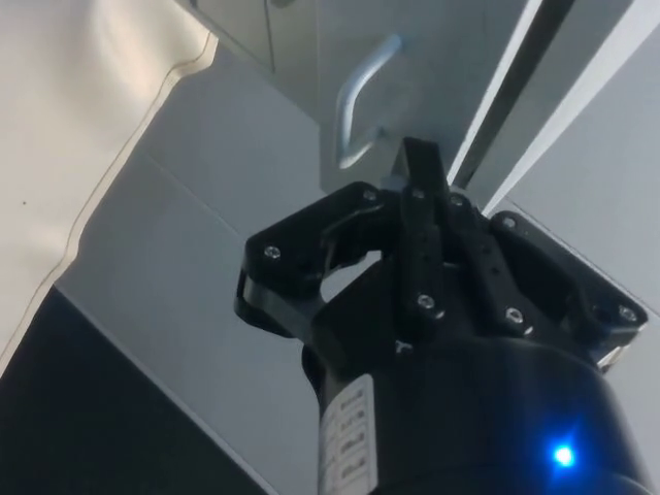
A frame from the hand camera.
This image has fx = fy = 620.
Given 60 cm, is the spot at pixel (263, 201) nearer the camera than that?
no
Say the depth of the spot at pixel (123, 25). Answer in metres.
0.535 m
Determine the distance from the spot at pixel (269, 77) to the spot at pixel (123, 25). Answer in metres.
0.175 m
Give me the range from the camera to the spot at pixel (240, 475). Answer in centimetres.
142.3 cm
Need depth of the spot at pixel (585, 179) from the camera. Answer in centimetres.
113.2 cm
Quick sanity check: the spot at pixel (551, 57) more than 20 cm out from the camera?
yes
